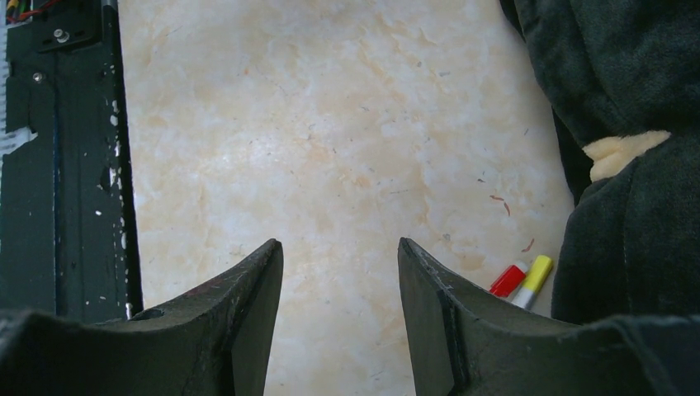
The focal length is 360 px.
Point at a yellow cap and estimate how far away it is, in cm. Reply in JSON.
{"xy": [543, 264], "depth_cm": 27.2}
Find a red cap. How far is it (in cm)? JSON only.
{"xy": [506, 284], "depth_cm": 26.9}
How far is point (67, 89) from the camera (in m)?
0.36
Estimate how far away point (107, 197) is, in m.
0.33
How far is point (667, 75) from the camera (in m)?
0.17
